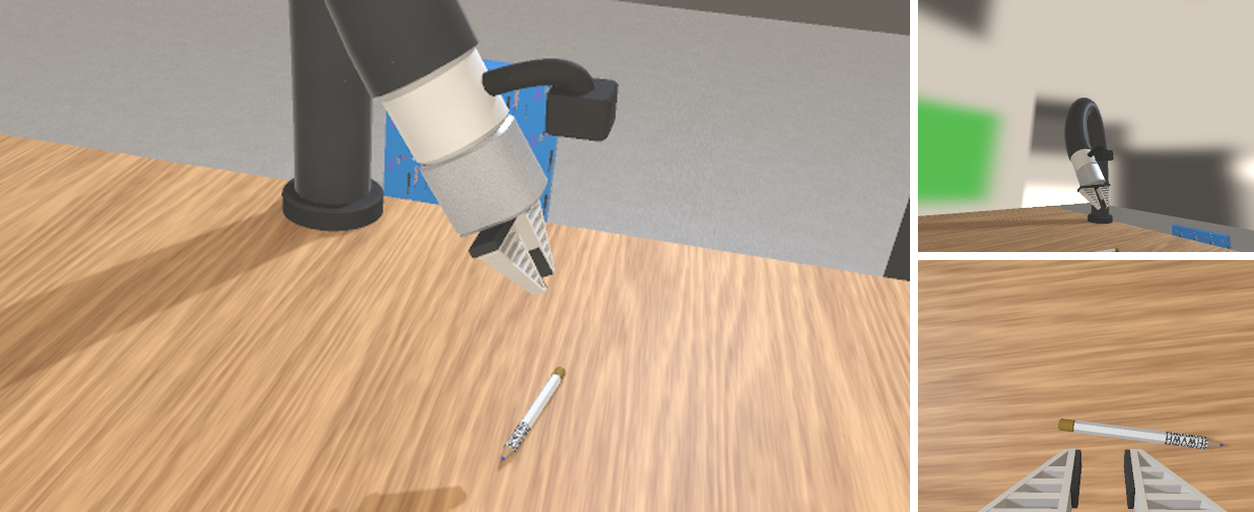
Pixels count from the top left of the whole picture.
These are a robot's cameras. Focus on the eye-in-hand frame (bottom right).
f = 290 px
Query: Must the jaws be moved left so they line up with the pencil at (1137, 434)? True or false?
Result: false
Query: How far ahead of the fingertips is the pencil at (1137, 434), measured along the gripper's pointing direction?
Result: 0.070 m
